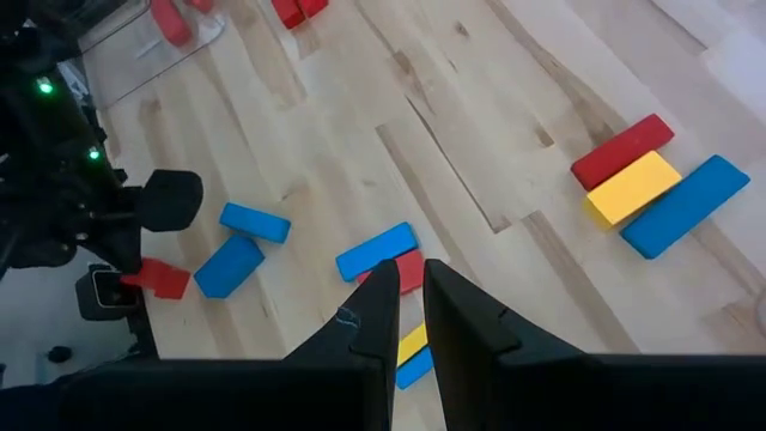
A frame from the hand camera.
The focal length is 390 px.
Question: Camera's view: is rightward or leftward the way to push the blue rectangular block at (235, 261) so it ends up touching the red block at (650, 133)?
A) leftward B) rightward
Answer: B

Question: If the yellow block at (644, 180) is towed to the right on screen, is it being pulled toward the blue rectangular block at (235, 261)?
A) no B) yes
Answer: A

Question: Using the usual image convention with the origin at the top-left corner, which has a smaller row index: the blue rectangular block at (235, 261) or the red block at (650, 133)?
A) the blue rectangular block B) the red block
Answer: B

